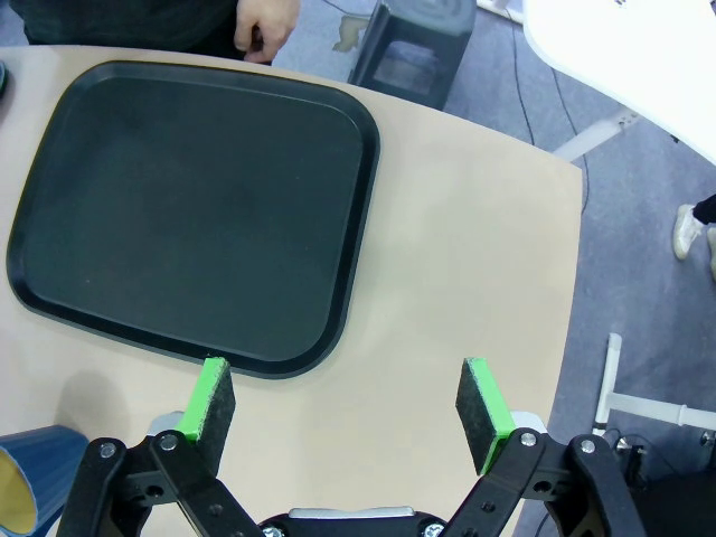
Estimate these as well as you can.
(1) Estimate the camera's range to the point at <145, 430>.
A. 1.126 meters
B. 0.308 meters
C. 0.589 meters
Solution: B
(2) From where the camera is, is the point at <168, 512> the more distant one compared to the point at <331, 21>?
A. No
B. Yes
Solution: A
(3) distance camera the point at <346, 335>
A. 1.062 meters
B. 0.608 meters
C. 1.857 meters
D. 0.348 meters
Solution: D
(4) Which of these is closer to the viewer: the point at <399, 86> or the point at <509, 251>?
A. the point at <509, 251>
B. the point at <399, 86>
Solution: A
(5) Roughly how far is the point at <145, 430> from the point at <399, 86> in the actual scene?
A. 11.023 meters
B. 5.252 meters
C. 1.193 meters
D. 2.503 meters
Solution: C
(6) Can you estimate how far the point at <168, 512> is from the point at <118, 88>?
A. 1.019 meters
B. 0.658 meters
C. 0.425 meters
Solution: C
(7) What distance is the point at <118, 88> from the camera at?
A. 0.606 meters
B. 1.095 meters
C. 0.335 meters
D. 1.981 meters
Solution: C
